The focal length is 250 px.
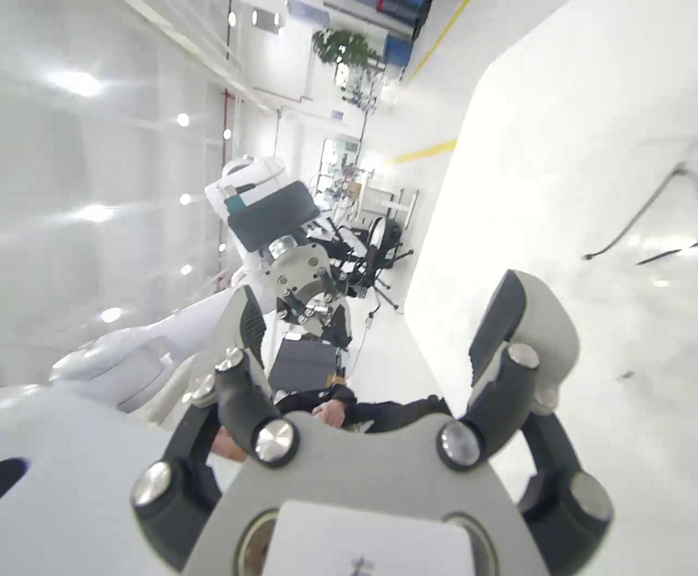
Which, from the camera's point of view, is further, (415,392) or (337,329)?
(415,392)

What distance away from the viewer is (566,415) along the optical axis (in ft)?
0.721

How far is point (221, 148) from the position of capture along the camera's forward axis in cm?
571.7

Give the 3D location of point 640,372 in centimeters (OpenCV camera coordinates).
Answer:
(19.9, 7.6, 17.8)

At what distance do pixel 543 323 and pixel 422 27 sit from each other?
5583 millimetres

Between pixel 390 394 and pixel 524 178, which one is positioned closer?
pixel 524 178

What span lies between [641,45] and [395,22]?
5510 millimetres

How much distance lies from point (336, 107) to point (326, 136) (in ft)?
2.327

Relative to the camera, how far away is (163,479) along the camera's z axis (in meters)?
0.061

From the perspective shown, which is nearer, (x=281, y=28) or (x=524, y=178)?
(x=524, y=178)

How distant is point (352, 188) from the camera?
3057mm

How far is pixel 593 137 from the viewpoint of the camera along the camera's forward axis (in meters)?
0.250

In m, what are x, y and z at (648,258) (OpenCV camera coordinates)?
(0.215, -0.009, 0.188)

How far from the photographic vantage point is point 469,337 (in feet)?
1.218

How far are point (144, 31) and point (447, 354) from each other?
626.6 centimetres

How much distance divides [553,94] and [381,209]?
3443mm

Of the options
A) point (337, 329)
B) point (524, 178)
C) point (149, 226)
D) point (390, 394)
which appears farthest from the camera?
point (149, 226)

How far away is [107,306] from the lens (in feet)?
12.765

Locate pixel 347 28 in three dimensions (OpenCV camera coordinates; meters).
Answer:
(-0.402, -4.232, 4.265)

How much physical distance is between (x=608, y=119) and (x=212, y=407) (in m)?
0.380

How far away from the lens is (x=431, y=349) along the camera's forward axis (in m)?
0.470

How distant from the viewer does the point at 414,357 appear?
2177 millimetres

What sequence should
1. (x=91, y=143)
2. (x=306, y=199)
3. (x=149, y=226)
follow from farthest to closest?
(x=149, y=226) → (x=91, y=143) → (x=306, y=199)
